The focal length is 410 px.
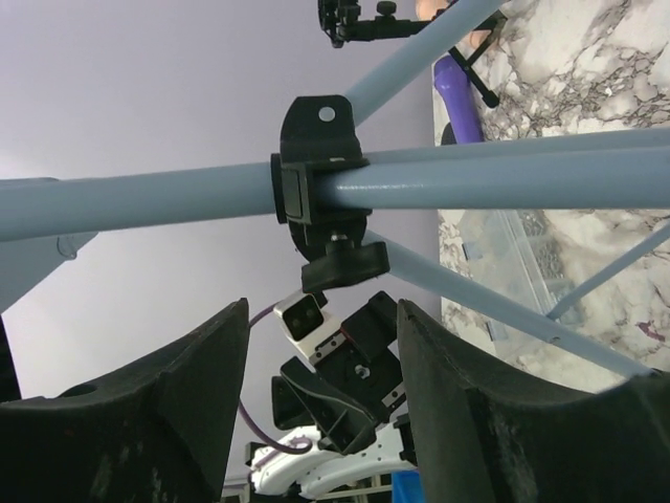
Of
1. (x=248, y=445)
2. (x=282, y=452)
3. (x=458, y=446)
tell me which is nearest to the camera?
(x=458, y=446)

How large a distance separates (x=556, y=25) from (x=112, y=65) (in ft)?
2.416

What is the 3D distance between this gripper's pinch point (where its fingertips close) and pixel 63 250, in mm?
215

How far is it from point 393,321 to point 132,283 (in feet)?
2.060

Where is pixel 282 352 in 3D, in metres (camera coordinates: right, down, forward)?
(-0.120, 0.210, 0.881)

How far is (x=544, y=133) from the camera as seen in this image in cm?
43.4

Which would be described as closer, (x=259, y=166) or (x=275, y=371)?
(x=259, y=166)

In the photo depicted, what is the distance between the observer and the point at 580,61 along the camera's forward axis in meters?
0.368

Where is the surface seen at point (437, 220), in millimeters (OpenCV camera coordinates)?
(204, -70, 850)

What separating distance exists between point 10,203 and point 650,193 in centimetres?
18.3

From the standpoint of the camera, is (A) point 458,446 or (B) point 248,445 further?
(B) point 248,445

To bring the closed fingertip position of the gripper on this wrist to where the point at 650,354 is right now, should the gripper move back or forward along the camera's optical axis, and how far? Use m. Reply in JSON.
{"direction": "forward", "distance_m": 0.177}

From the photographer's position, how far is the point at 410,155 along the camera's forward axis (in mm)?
136

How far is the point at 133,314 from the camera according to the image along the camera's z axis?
33.48 inches

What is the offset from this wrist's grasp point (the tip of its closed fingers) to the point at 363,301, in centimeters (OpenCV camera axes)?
(6.1, 8.1, 73.3)

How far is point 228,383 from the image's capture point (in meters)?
0.118

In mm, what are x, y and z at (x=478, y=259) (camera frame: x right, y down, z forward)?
(193, 7, 562)

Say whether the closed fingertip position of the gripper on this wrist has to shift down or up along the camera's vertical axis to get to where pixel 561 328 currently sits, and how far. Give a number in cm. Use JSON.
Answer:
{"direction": "down", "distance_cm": 2.4}

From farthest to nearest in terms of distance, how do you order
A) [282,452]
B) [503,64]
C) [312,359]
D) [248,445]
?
[248,445] > [282,452] > [503,64] > [312,359]

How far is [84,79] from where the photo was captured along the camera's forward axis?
75.2 centimetres

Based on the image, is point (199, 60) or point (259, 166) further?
point (199, 60)

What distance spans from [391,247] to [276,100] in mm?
695

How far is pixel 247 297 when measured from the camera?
2.829 feet

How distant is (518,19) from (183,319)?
0.776m

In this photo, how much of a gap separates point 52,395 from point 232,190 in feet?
3.230

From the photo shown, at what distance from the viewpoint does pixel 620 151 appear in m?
0.089

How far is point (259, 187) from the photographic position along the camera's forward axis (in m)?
0.140
